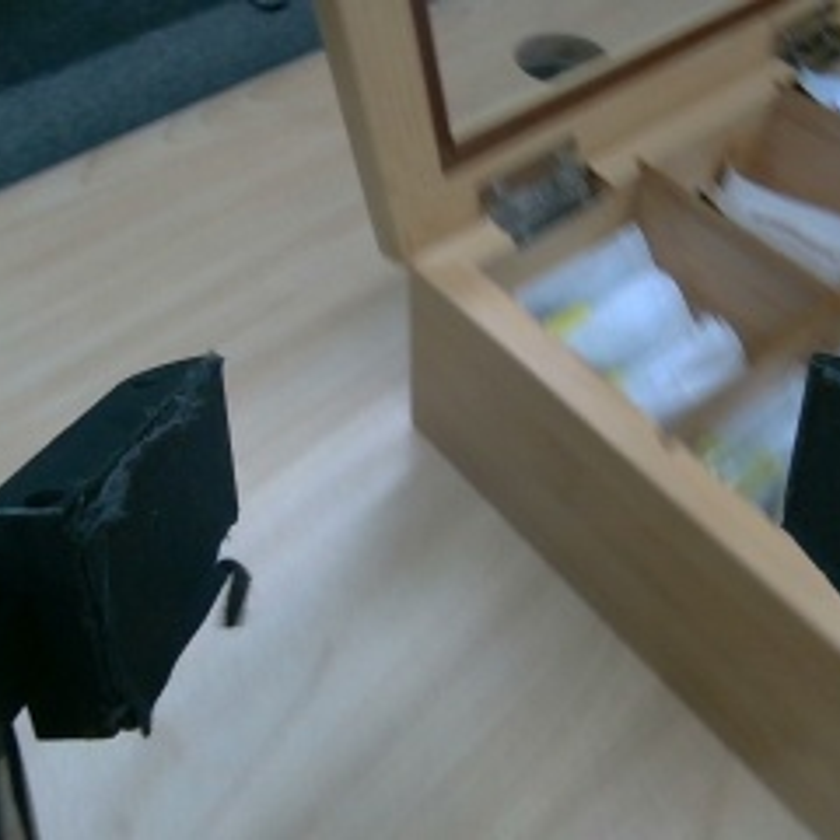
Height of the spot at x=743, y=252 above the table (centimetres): 7.0
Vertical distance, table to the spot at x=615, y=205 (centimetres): 6.6
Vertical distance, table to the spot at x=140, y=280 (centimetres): 0.0
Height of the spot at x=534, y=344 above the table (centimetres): 7.4
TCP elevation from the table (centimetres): 12.1
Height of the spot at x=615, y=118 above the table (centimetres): 8.1
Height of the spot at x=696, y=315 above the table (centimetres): 4.5
